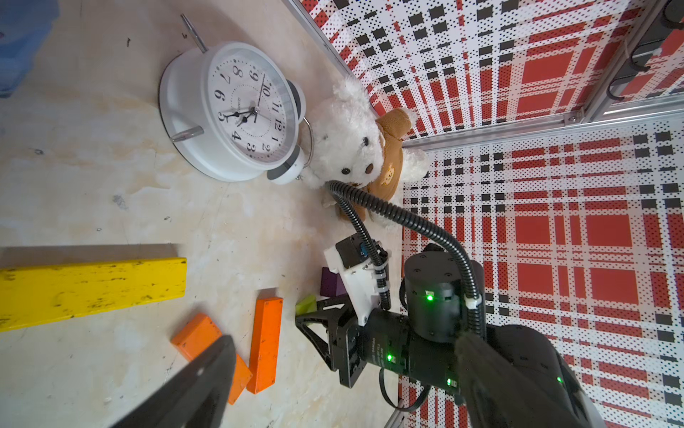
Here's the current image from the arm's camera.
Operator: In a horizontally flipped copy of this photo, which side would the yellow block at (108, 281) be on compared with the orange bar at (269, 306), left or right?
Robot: right
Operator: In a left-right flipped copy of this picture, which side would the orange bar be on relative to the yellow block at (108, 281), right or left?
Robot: left
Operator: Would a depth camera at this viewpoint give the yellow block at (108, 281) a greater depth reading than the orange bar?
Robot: no
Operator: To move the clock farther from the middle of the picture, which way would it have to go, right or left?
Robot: left
